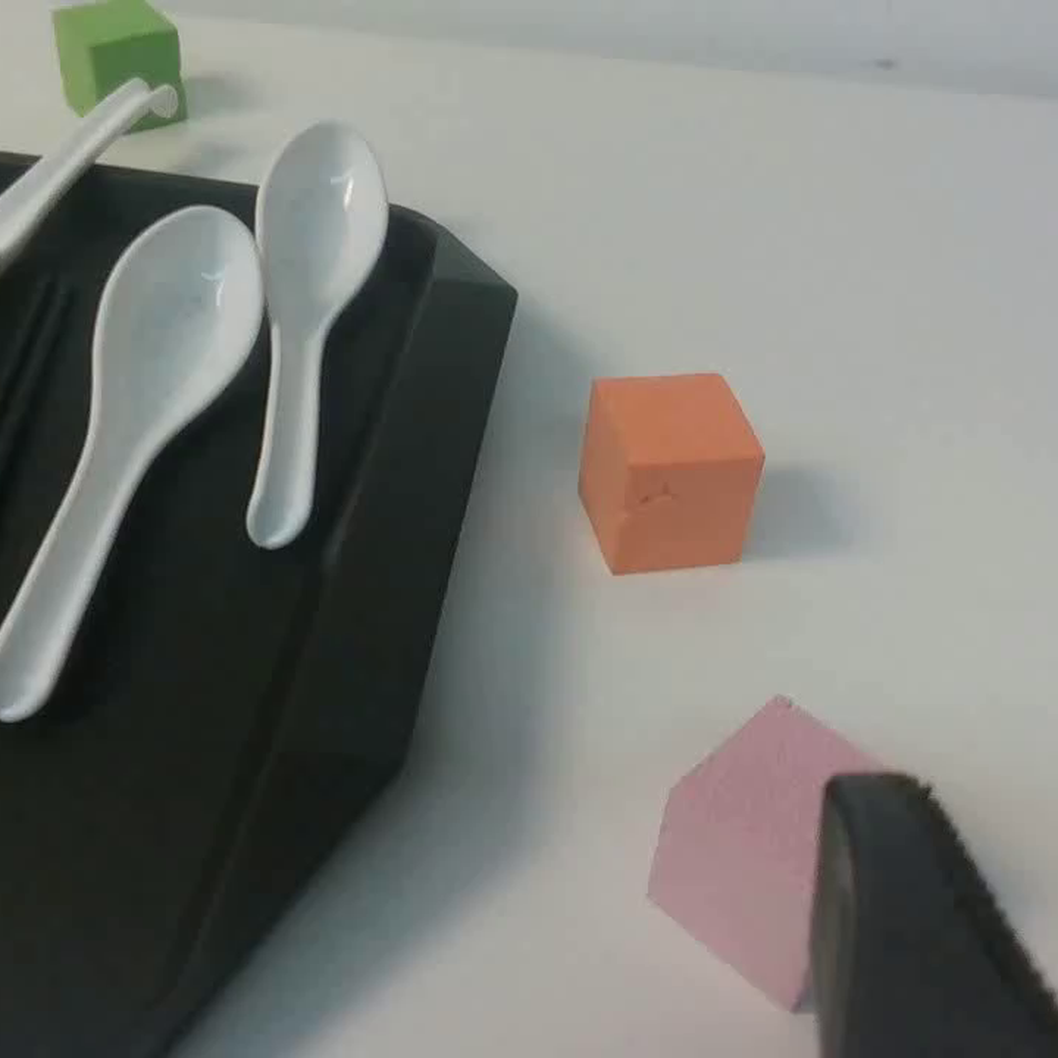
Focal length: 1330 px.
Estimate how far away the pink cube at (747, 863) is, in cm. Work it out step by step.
Actual size ≈ 5.1 cm
Endpoints: (716, 956), (800, 707)
Apparent size = √((800 − 716)² + (956 − 707)²) = 263 px
Distance from the camera = focal length × actual size ÷ apparent size = 1330 × 5.1 ÷ 263 = 25.8 cm
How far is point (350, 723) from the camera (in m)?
0.270
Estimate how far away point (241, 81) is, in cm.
57.3
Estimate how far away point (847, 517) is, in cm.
36.0
